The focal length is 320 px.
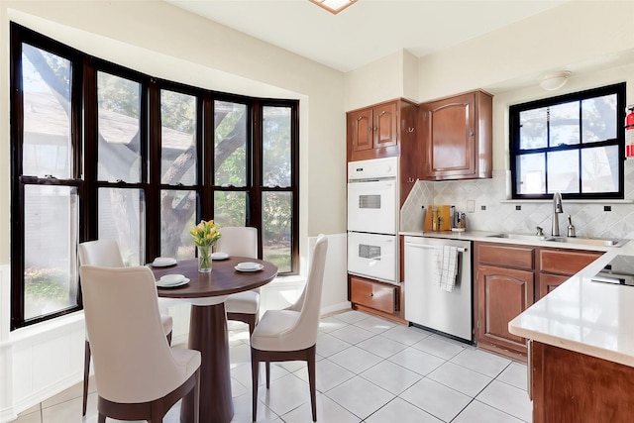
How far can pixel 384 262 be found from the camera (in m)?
3.36

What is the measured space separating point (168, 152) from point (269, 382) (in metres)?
2.17

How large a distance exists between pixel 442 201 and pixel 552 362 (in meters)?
2.97

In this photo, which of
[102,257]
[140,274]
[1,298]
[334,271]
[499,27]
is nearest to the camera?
[140,274]

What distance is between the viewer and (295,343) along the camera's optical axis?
1.78 m

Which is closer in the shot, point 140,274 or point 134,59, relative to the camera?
point 140,274

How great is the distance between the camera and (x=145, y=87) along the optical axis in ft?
9.26

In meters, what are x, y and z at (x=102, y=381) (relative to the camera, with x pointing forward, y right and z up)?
(1.32, -0.89, -0.71)

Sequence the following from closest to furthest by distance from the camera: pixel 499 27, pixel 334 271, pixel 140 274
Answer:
1. pixel 140 274
2. pixel 499 27
3. pixel 334 271

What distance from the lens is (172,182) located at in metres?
3.00

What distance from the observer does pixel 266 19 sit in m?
2.70

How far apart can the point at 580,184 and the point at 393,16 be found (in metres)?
2.19

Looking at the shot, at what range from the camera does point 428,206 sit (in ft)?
12.0

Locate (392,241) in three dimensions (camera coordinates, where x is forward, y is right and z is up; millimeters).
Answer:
(3291, 782, -307)

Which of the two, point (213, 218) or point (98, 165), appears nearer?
point (98, 165)

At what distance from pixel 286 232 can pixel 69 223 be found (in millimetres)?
1951

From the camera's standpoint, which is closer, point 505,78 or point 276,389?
point 276,389

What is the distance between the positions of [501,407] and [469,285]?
103 centimetres

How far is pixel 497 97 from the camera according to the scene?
10.6 feet

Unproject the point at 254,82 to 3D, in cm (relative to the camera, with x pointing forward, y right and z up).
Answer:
(304, -60, 123)

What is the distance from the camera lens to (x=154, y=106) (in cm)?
286

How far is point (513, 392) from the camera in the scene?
81.8 inches

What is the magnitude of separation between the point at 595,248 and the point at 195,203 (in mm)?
3274
